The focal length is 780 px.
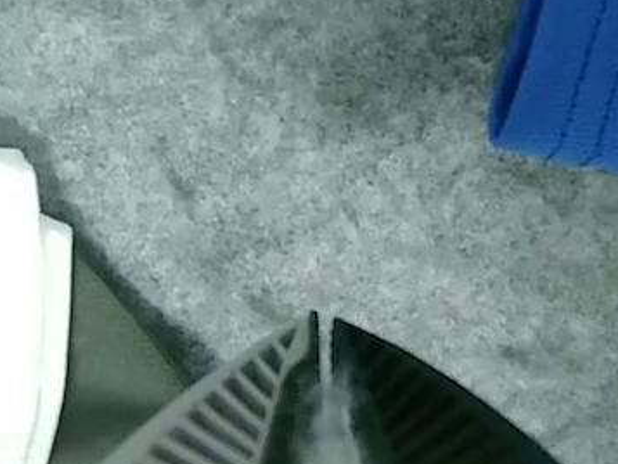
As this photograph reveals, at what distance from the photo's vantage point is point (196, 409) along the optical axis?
107 millimetres

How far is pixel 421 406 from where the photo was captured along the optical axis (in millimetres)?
109

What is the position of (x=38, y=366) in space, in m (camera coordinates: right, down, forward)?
(-0.053, 0.026, 0.160)

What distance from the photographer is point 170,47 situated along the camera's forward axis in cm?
15.0

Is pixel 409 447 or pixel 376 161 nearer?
pixel 409 447

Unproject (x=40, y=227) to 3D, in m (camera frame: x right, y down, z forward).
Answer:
(-0.052, -0.001, 0.158)

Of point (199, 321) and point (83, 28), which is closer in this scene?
point (83, 28)

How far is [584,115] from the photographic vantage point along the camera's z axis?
0.138 m

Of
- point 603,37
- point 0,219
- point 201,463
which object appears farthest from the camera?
point 0,219

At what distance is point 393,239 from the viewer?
0.165 m

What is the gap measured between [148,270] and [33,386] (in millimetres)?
31

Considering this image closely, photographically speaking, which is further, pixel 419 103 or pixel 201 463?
pixel 419 103

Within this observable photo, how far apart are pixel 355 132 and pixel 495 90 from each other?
0.029 m

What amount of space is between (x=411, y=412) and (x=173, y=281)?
0.254 feet

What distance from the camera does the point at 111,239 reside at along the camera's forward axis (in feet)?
0.547

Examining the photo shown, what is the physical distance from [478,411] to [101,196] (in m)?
0.093

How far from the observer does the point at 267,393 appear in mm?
113

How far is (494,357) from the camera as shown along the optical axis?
6.92 inches

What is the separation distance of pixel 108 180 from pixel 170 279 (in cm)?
2.5

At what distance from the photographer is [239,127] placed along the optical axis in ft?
0.512

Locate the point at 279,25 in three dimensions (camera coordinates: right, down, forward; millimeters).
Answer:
(-6, -39, 148)

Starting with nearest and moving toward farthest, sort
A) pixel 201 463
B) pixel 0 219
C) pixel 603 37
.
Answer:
pixel 201 463 → pixel 603 37 → pixel 0 219
